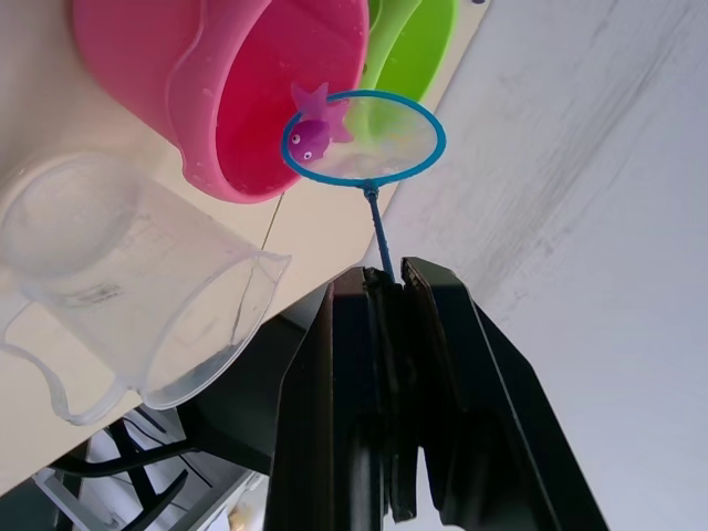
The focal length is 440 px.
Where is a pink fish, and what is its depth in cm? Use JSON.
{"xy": [321, 126], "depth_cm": 18.0}
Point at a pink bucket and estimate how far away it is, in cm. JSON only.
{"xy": [205, 71], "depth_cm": 14.4}
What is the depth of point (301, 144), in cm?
17.4
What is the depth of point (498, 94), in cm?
68.4
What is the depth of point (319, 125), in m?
0.180
